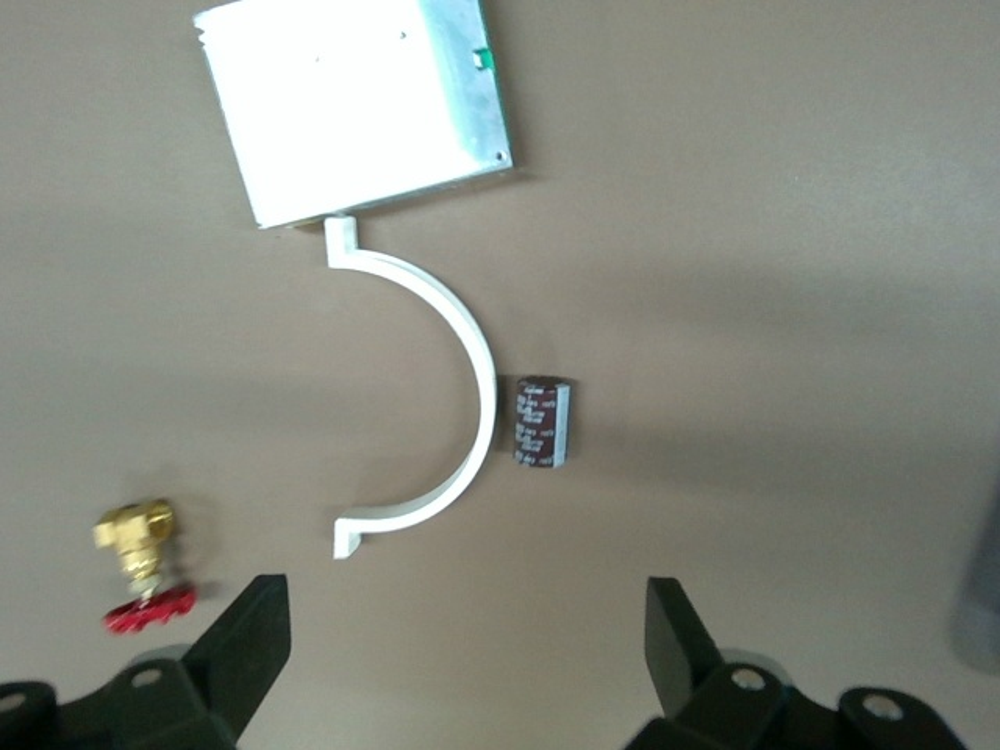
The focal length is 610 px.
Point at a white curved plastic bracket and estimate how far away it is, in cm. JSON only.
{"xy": [486, 382], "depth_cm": 32.8}
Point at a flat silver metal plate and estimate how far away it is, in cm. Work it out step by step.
Pixel: (360, 103)
Opposite edges: (225, 120), (492, 61)
Span in the image = √((492 − 225)² + (120 − 61)²) = 273 px
Real span ≈ 13.0 cm
Depth = focal length × real span / span in the image = 610 × 13.0 / 273 = 29.0 cm
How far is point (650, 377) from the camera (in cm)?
34.7
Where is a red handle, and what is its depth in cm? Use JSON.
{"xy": [152, 610], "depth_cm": 37.2}
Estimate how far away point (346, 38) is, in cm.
27.5
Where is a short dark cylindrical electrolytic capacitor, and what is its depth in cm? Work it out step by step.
Pixel: (544, 421)
Opposite edges: (539, 468), (544, 377)
Span in the image = √((544 − 539)² + (468 − 377)²) = 91 px
Real span ≈ 5.0 cm
Depth = focal length × real span / span in the image = 610 × 5.0 / 91 = 33.5 cm
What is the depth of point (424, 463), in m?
0.37
